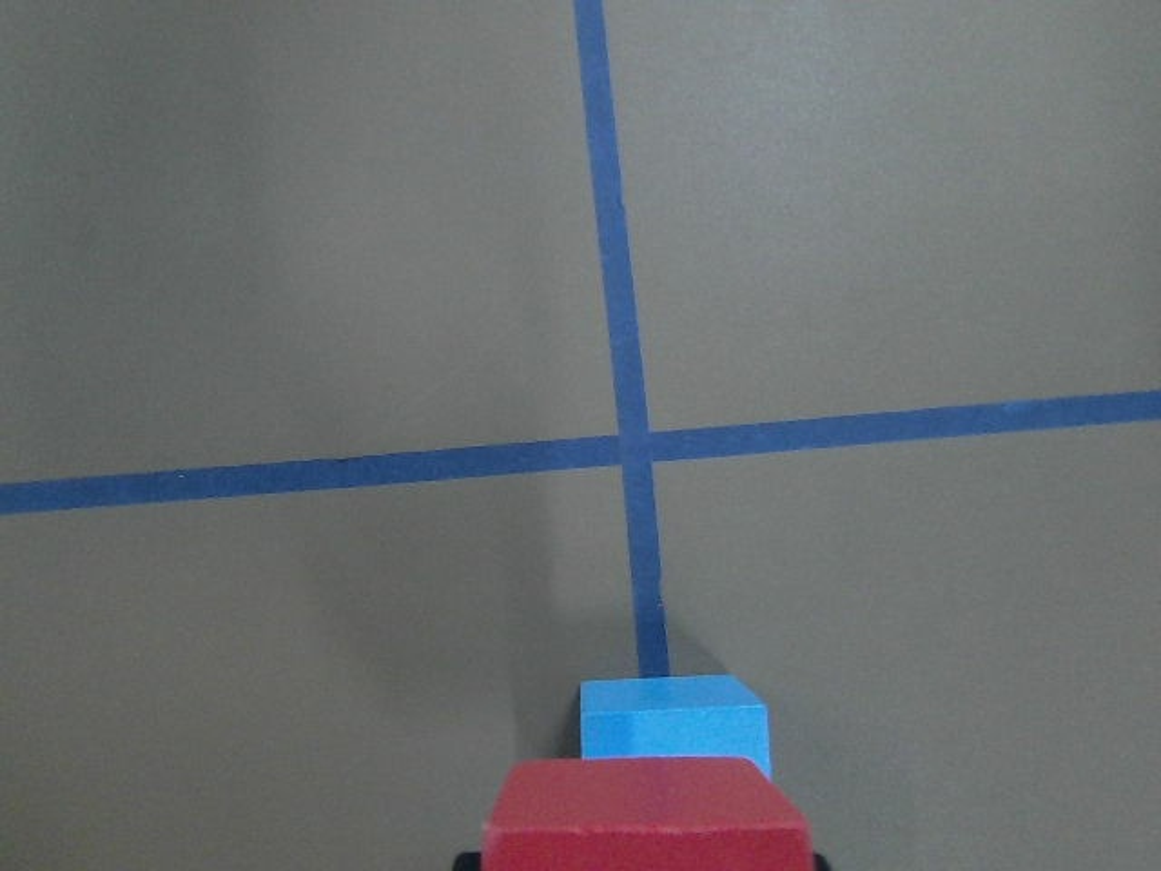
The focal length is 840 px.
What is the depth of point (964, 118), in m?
0.287
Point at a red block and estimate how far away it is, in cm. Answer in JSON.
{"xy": [566, 815], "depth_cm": 14.5}
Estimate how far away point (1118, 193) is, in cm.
28.5
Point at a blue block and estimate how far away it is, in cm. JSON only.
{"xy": [708, 715], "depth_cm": 21.8}
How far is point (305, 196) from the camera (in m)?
0.282
